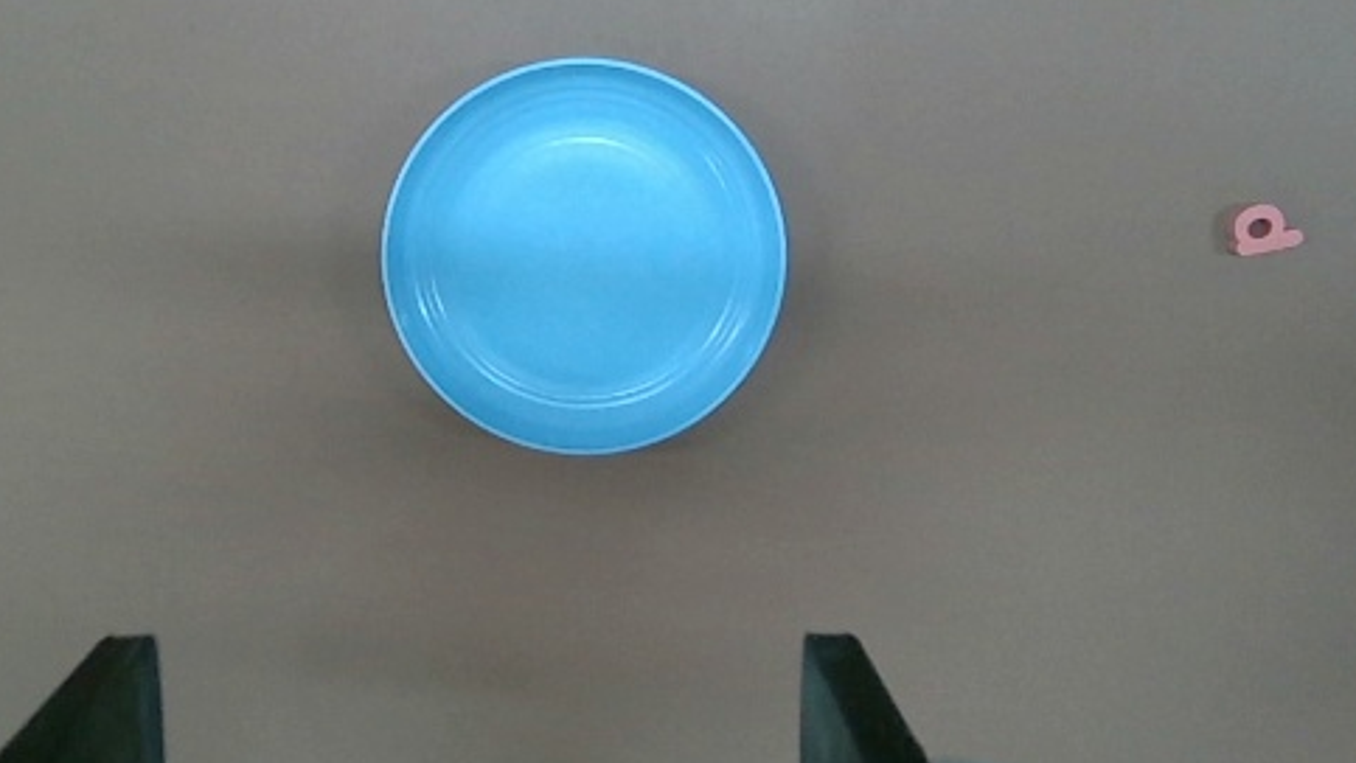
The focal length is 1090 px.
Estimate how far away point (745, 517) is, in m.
0.58
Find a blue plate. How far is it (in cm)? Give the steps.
Position in the image: (585, 242)
Edge pixels: (383, 256), (784, 256)
Size in the image = 784 − 383 = 401 px
True size ≈ 19.6 cm
Distance from the camera = focal length × true size ÷ size in the image = 1090 × 19.6 ÷ 401 = 53.3 cm
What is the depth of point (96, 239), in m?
0.56
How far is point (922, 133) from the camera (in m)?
0.54
